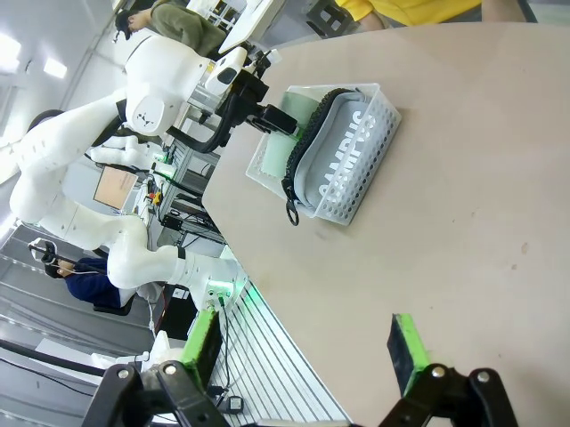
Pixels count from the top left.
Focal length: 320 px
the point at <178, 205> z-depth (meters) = 2.367
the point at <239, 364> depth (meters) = 0.843
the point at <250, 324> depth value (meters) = 0.861
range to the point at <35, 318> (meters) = 2.548
